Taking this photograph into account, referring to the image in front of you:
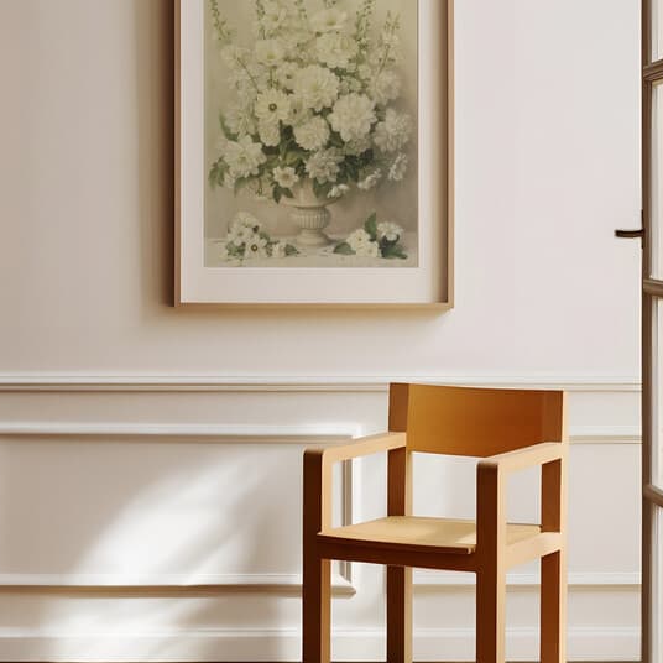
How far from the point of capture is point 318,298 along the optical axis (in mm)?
3624

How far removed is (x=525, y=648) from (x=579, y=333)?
0.85m

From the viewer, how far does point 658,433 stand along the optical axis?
2.40m

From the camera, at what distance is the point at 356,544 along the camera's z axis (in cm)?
314

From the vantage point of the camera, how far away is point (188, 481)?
3645mm

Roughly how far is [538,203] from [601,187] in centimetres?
17

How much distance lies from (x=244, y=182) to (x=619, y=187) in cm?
100

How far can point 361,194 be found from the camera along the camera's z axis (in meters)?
3.63

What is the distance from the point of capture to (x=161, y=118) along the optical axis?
3.63 m

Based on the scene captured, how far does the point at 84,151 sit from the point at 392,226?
0.84 metres

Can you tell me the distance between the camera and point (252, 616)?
12.0ft

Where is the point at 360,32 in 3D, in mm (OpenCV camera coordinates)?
(77, -790, 3616)

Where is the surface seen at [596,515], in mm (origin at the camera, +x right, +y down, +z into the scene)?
(706, 488, 3670)

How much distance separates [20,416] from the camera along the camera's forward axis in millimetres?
3627

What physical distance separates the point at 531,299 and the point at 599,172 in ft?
1.26

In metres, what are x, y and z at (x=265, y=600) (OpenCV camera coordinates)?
(-0.18, 0.71, 3.65)

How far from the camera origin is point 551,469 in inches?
134

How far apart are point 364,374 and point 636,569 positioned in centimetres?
89
